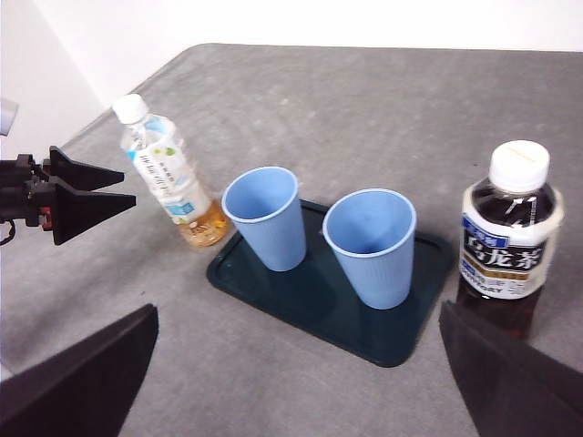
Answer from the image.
The pale bottle at pixel [169, 173] has a depth from the camera of forty-five centimetres.
The dark bottle at pixel [506, 236] has a depth from the camera of twenty-six centimetres.
The tray at pixel [320, 304] has a depth from the camera of forty-four centimetres.
The spot at [337, 123] has a depth from the camera of sixty-seven centimetres.
The spot at [21, 302] has a depth from the camera of fifty-six centimetres.
The spot at [541, 189] has a depth from the camera of twenty-six centimetres.
